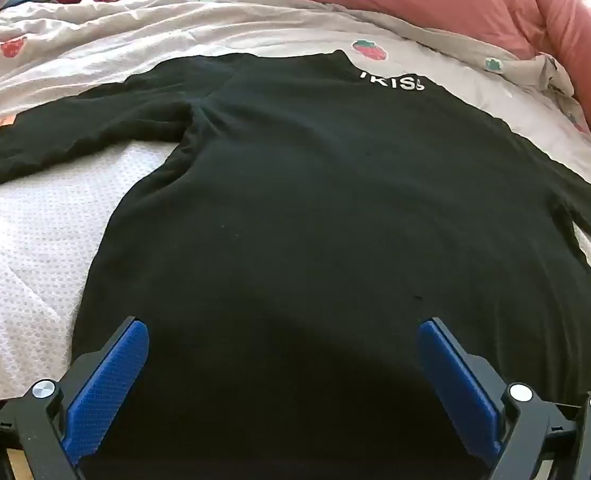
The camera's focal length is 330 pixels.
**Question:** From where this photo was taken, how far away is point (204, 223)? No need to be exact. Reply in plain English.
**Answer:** 19 centimeters or so.

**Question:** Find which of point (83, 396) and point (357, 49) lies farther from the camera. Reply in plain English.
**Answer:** My answer is point (357, 49).

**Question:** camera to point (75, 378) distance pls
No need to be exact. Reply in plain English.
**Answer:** I'd say 7 centimeters.

